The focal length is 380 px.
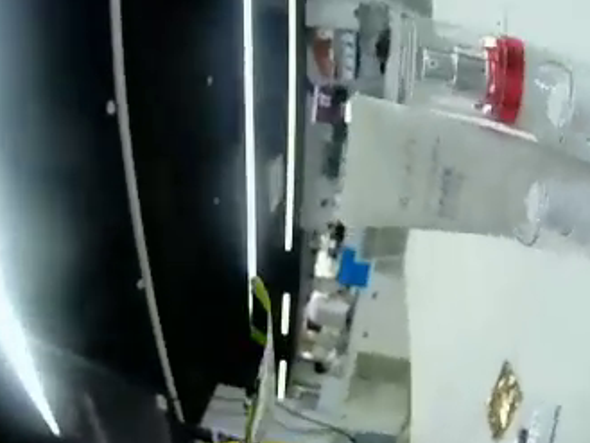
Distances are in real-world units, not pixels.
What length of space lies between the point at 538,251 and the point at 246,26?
461.1 cm

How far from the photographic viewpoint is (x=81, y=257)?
240.2cm

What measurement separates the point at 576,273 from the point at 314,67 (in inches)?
203.48

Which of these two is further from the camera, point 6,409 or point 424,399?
point 6,409

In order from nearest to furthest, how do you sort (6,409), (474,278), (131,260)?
(474,278) → (6,409) → (131,260)

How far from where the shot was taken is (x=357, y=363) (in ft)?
10.695

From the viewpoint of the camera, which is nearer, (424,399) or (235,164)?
(424,399)

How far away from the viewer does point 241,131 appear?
14.520 feet

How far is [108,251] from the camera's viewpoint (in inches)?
104.51

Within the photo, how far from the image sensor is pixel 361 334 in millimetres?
2911

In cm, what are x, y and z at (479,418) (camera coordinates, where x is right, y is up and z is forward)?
(22.0, -21.4, 35.6)

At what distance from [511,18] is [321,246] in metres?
5.049

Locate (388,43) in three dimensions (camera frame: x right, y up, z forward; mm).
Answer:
(783, 1464, 2816)

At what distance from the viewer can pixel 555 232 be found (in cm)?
10.8

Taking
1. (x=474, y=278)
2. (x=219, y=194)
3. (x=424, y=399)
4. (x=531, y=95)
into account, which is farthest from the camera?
(x=219, y=194)

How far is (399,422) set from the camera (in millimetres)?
3158

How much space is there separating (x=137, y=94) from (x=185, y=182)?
107.8 centimetres

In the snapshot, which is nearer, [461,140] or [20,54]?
[461,140]

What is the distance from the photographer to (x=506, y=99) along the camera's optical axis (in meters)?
0.130

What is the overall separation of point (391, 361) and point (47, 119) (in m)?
3.313

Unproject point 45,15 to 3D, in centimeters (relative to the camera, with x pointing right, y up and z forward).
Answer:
(-152.3, 142.4, 180.9)

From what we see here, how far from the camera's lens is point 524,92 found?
0.408 feet
